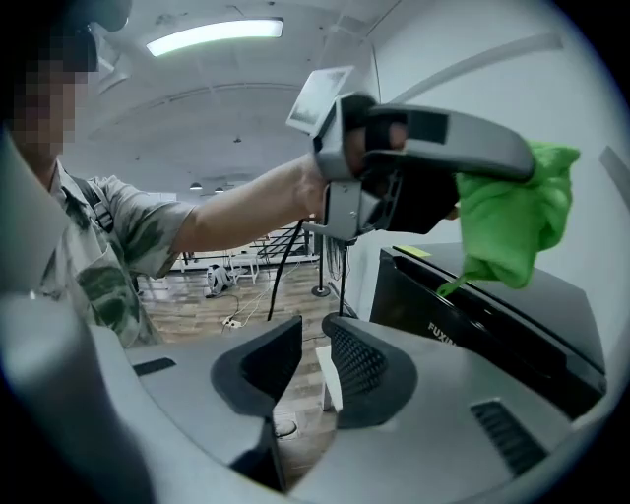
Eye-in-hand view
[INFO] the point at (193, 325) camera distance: 140 cm
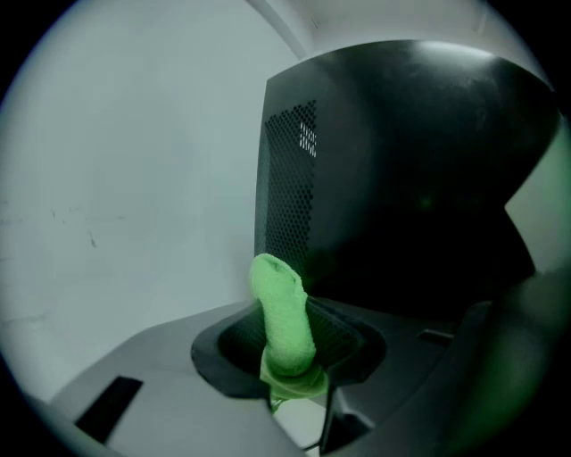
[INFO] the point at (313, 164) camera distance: 10 cm
